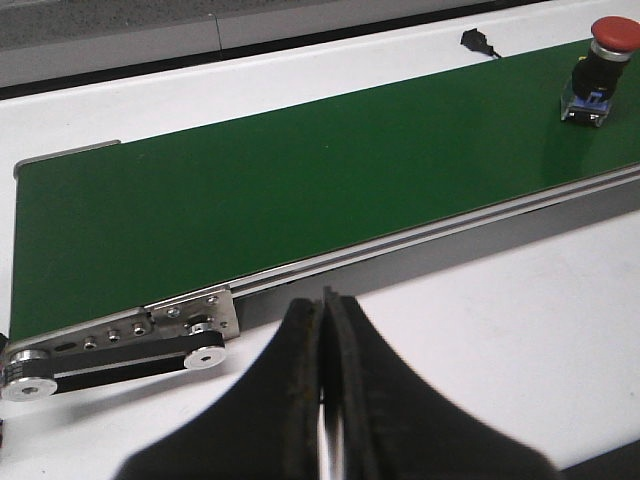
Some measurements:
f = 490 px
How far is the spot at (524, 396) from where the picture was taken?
33.1 cm.
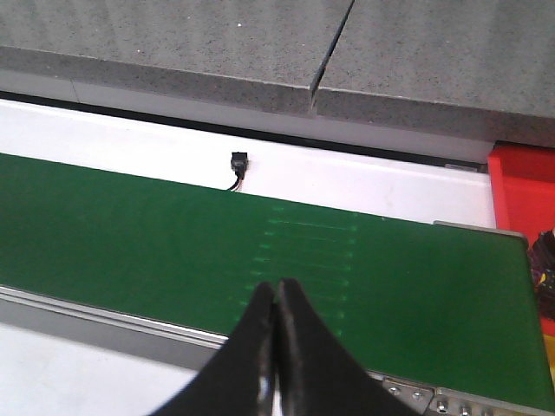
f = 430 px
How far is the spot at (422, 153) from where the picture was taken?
54.9 cm.
